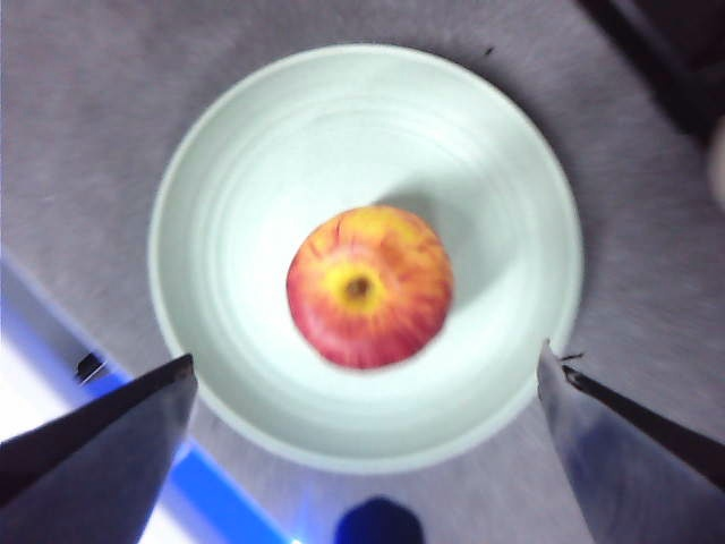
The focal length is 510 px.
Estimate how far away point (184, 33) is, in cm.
24.9
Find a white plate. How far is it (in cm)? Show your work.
Position in the image: (331, 130)
Opposite edges: (254, 440), (473, 75)
Apparent size = sqrt((473 - 254)^2 + (440 - 75)^2) = 426 px
Physical size ≈ 20.1 cm
Distance from the camera = focal length * physical size / apparent size = 510 * 20.1 / 426 = 24.1 cm
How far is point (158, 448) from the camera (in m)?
0.102
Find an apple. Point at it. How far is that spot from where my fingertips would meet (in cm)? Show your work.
Where the fingertips would meet: pixel (371, 369), depth ≈ 13.4 cm
Apple: pixel (370, 277), depth ≈ 19.5 cm
Ahead = object depth - fingertip depth = 19.5 - 13.4 = 6.1 cm
Right of the fingertips ≈ 0.0 cm
Down from the fingertips ≈ -2.3 cm
Total distance = sqrt(ahead^2 + right^2 + down^2) = sqrt(6.1^2 + 0.0^2 + (-2.3)^2) = 6.5 cm
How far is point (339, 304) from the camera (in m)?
0.199
